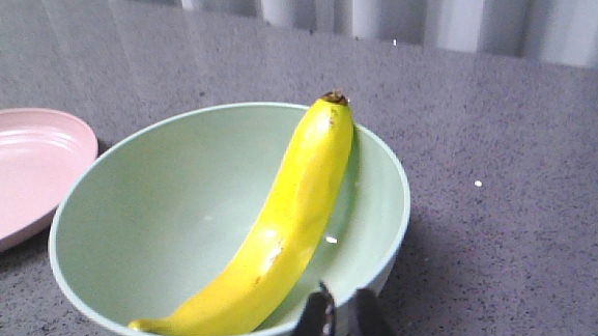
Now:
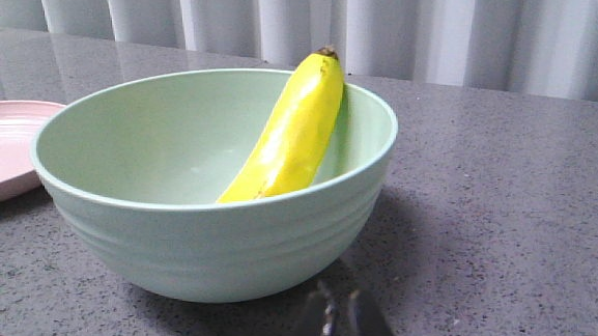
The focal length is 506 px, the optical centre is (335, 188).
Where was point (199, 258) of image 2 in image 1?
out of view
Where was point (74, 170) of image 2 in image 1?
[92, 245]
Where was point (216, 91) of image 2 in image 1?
[223, 127]
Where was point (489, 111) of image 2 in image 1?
[504, 89]
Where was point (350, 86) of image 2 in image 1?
[361, 129]
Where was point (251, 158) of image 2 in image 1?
[264, 212]
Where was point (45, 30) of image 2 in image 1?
out of view
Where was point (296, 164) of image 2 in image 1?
[310, 220]
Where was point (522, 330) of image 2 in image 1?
out of view
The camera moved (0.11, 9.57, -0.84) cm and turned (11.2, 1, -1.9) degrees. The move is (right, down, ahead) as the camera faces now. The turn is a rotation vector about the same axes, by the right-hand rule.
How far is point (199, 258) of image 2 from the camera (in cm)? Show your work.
Match in image 1: out of view, so can't triangulate
Estimated depth ~ 22.3 cm
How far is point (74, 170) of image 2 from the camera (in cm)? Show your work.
Match in image 1: (92, 245)
Lens distortion: small
Corrected for the turn = (92, 245) rotated by (-11.2, -1, 1.9) degrees = (67, 341)
Parallax in y = 341 - 170 = 171 px
Pixels from centre = 341 - 188 = 153 px
Depth = (focal length * move down - pixels from centre * move ahead) / parallax = (506 * 9.57 - 153 * (-0.84)) / 171 = (4842.42 - (-128.52)) / 171 = 4970.94 / 171 = 29.1 cm
